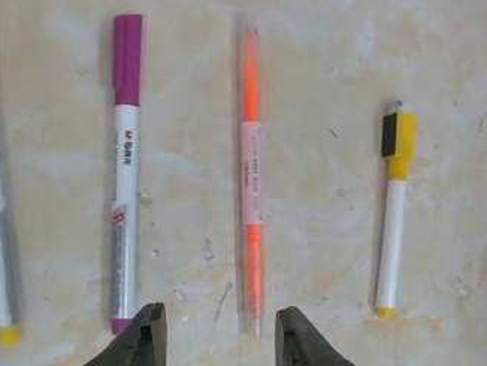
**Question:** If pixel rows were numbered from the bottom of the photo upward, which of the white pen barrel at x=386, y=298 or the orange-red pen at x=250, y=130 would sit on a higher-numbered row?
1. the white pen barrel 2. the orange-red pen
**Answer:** 2. the orange-red pen

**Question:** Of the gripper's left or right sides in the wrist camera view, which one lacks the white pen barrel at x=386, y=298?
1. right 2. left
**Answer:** 2. left

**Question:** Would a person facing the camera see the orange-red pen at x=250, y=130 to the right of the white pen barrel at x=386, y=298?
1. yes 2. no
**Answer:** 1. yes

